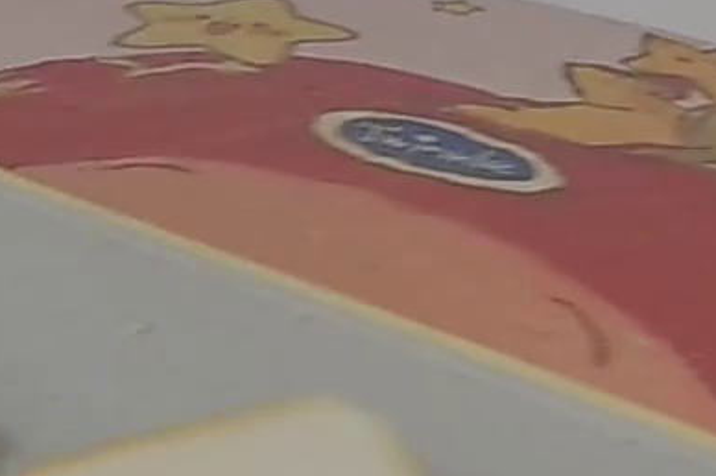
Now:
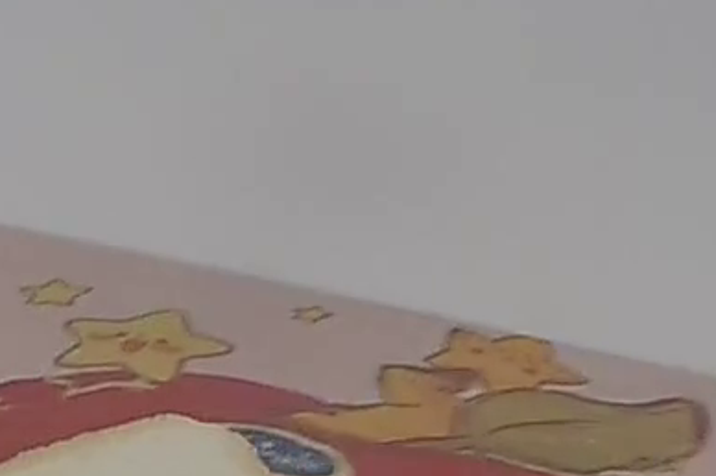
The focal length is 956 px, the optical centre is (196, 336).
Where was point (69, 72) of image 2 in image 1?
out of view
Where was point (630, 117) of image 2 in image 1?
out of view
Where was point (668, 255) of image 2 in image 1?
out of view
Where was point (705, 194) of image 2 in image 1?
out of view
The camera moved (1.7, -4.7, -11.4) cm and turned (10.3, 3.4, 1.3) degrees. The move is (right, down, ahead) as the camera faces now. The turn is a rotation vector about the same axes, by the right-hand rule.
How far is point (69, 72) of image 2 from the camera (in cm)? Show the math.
Match in image 1: out of view, so can't triangulate
Depth by eye ≈ 58.0 cm
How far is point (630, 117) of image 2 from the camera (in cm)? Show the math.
Match in image 1: out of view, so can't triangulate
Depth by eye ≈ 42.6 cm
